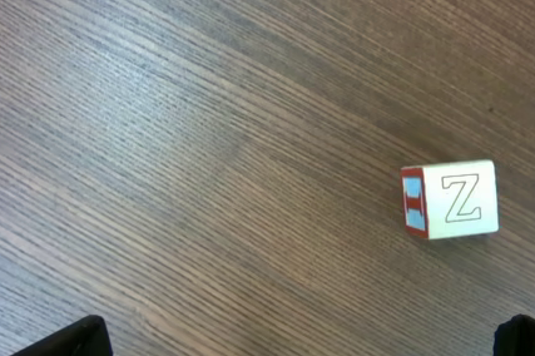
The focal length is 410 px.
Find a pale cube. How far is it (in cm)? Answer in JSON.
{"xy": [450, 188], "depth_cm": 16.3}
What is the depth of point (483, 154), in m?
0.196
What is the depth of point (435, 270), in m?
0.196
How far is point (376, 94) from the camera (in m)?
0.191
